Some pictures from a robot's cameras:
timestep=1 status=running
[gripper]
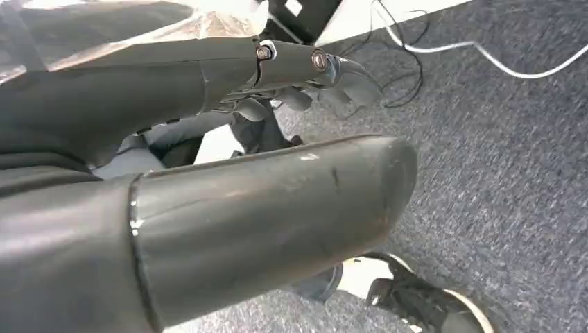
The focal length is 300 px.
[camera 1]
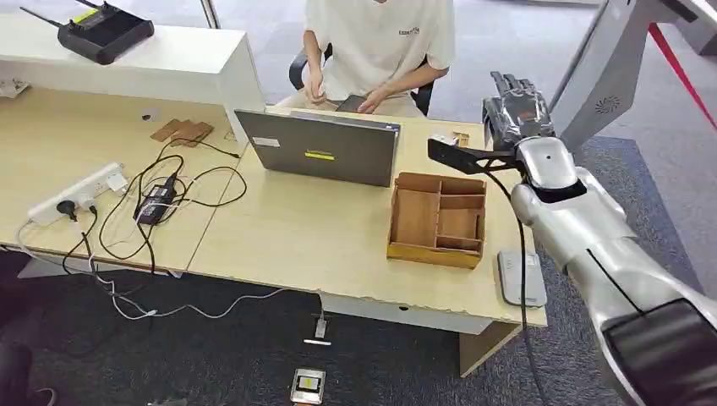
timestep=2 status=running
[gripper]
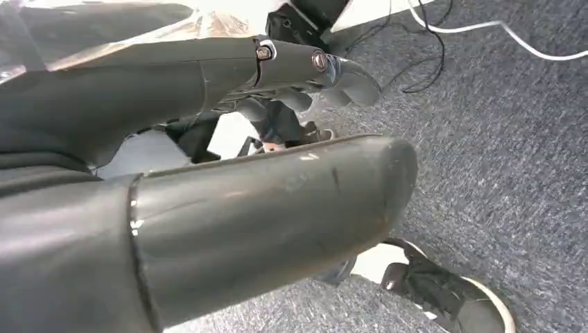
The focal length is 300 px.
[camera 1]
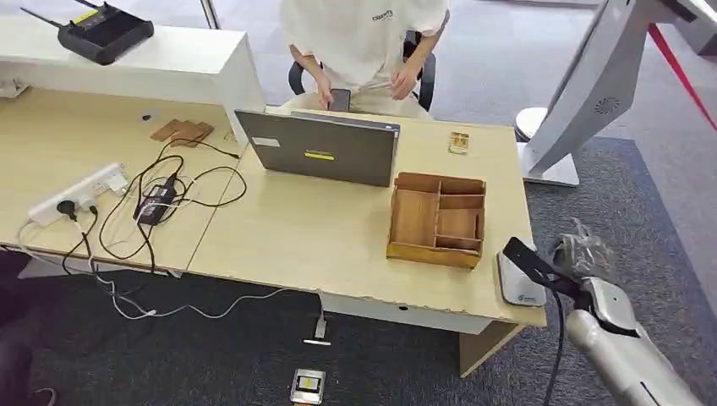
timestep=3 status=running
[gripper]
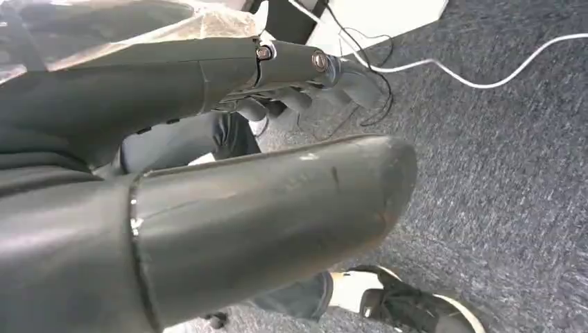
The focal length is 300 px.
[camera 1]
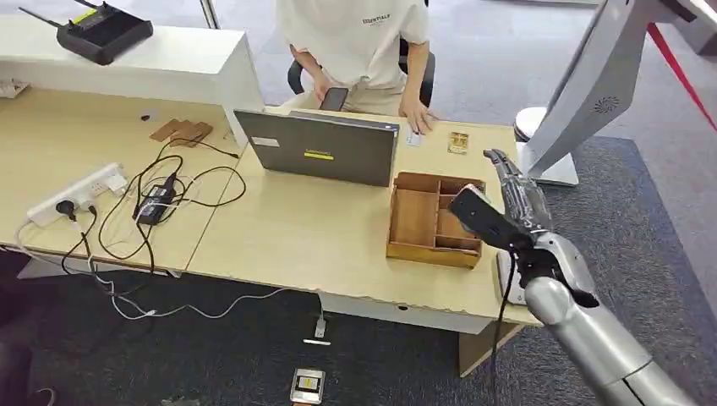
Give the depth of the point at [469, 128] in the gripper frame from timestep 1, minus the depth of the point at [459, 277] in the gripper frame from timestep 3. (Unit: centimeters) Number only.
10.4
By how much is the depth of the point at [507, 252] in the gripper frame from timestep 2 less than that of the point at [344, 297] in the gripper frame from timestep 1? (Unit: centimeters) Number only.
20.2
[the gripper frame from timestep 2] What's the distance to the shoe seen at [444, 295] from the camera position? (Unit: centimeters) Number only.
49.3
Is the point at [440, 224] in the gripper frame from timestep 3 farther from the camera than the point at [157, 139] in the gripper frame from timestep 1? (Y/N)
N
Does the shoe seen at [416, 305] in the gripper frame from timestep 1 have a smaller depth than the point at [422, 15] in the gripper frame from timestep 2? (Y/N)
Y
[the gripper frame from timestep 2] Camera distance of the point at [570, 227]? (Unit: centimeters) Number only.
46.4
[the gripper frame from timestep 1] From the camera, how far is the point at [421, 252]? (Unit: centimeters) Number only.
62.2
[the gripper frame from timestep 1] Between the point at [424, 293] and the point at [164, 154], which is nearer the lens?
point at [424, 293]
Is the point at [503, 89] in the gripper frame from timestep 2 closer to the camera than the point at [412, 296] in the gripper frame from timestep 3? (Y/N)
N
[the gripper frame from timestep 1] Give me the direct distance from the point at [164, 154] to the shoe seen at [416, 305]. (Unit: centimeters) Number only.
68.4
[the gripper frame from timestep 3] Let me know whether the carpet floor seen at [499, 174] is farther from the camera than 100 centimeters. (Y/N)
N
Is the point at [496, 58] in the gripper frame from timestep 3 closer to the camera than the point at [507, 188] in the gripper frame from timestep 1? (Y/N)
N
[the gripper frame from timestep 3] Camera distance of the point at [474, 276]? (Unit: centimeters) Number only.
53.4
